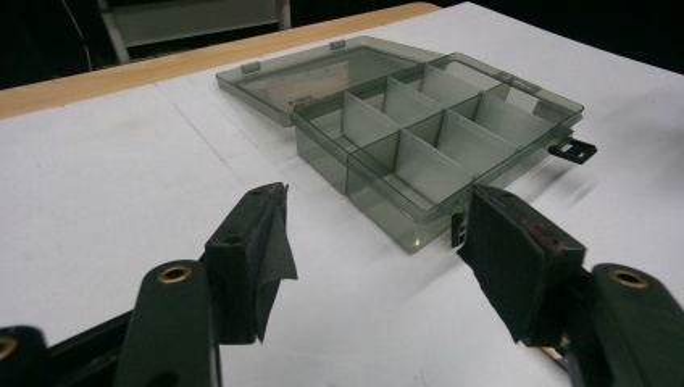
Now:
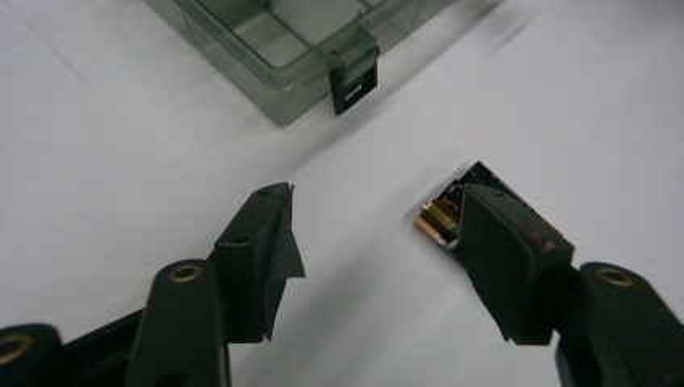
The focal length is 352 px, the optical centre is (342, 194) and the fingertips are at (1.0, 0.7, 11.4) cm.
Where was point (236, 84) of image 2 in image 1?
[374, 221]
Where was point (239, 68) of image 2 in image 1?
[383, 206]
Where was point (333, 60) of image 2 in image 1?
[455, 207]
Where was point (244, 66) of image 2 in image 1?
[389, 207]
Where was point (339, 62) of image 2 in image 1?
[461, 208]
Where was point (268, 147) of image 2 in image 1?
[401, 268]
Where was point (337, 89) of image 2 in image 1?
[457, 227]
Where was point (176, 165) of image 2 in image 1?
[333, 276]
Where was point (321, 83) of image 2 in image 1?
[444, 222]
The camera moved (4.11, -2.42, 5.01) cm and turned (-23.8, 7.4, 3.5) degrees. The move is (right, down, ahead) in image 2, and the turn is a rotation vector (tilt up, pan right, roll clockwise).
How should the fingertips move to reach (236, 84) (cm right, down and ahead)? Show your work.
Same point in image 1: (374, 221)
Lens distortion: small
Corrected for the turn = (374, 221) rotated by (23.8, -7.4, -3.5) degrees = (325, 69)
Shift in x = 325 - 236 = 89 px
Pixels from centre = 325 - 342 = -17 px
Depth = (focal length * move right - pixels from centre * move ahead) / shift = (352 * 4.11 - (-17) * 5.01) / 89 = (1446.72 - (-85.17)) / 89 = 1531.89 / 89 = 17.2 cm
Right of the camera = (x - centre x) * depth / focal length = (236 - 342) * 17.2 / 352 = -5.2 cm
Down from the camera = (y - centre y) * depth / focal length = (84 - 194) * 17.2 / 352 = -5.4 cm
From the fingertips = (right, down, depth) - fingertips = (-5.2, -5.4, 17.2) - (1.0, 0.7, 11.4) = (-6.2, -6.1, 5.8) cm
Between the fingers? no
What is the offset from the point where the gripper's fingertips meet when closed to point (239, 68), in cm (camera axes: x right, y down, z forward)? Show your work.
Same point in image 1: (383, 206)
Lens distortion: small
Corrected for the turn = (383, 206) rotated by (23.8, -7.4, -3.5) degrees = (334, 52)
Shift in x = 334 - 239 = 95 px
Pixels from centre = 334 - 342 = -8 px
Depth = (focal length * move right - pixels from centre * move ahead) / shift = (352 * 4.11 - (-8) * 5.01) / 95 = (1446.72 - (-40.08)) / 95 = 1486.8 / 95 = 15.7 cm
Right of the camera = (x - centre x) * depth / focal length = (239 - 342) * 15.7 / 352 = -4.6 cm
Down from the camera = (y - centre y) * depth / focal length = (68 - 194) * 15.7 / 352 = -5.6 cm
From the fingertips = (right, down, depth) - fingertips = (-4.6, -5.6, 15.7) - (1.0, 0.7, 11.4) = (-5.6, -6.3, 4.3) cm
Between the fingers? no
